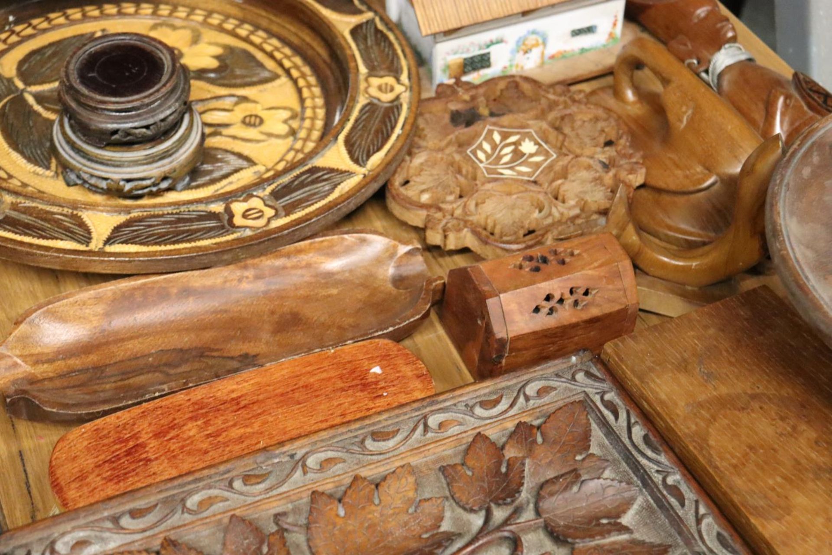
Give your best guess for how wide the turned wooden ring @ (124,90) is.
8.9 centimeters.
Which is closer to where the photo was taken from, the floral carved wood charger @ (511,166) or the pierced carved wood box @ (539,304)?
The pierced carved wood box.
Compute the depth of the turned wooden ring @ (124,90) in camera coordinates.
101.7 centimeters.
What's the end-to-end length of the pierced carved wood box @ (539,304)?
12.6 centimeters.
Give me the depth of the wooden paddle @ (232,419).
92.8 centimeters.
